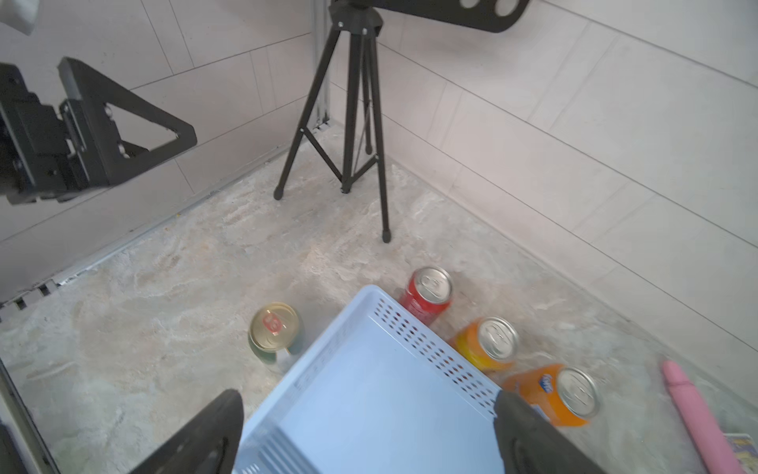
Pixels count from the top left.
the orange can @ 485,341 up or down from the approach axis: down
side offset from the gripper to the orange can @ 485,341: 5.7 inches right
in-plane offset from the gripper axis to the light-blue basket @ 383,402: 0.8 inches right, 10.4 inches down
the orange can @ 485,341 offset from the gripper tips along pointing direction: 7.4 inches
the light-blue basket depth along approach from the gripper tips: 7.5 inches
